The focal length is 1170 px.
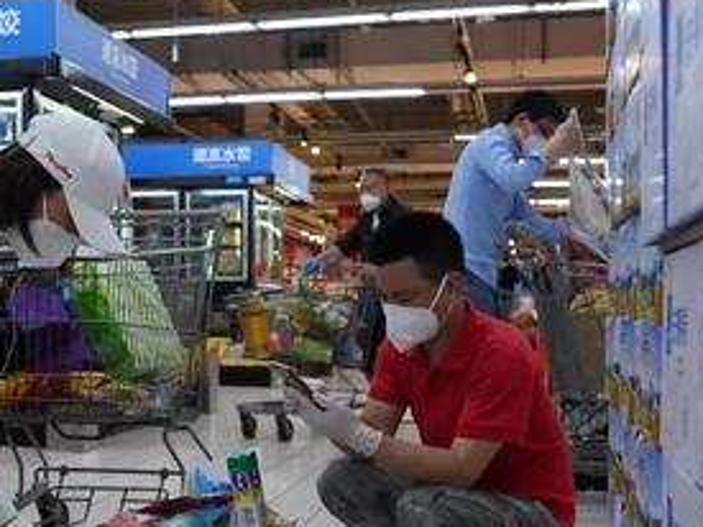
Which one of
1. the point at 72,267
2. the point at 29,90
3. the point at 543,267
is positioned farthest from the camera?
the point at 29,90

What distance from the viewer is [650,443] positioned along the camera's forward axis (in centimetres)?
191

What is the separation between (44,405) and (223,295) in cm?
1018

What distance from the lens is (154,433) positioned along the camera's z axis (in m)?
7.61

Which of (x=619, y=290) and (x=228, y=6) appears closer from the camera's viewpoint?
(x=619, y=290)

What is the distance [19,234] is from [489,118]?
19837mm

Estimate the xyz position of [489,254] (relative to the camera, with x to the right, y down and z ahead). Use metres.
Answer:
(0.54, -0.03, 4.73)

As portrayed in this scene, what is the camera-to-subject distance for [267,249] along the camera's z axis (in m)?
16.4

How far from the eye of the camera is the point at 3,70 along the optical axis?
7817 millimetres

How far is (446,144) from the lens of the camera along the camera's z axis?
76.6ft

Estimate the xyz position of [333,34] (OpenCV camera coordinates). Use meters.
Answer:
(-0.28, -3.17, 16.54)

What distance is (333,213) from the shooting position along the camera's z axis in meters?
28.0

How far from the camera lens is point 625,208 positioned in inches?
93.4

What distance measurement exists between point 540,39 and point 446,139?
5709 millimetres

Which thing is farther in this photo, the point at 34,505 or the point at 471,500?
the point at 34,505

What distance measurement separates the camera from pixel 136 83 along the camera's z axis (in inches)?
366

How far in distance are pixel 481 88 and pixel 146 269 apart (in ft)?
42.4

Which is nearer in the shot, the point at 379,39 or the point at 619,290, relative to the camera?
the point at 619,290

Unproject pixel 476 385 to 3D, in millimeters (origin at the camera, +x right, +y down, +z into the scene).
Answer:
(302, 298, 2880)

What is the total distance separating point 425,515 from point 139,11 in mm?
13472

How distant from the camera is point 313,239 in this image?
23801mm

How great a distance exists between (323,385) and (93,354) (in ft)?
25.4

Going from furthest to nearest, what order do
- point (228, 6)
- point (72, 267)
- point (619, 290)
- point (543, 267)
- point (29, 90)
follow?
point (228, 6)
point (29, 90)
point (543, 267)
point (72, 267)
point (619, 290)
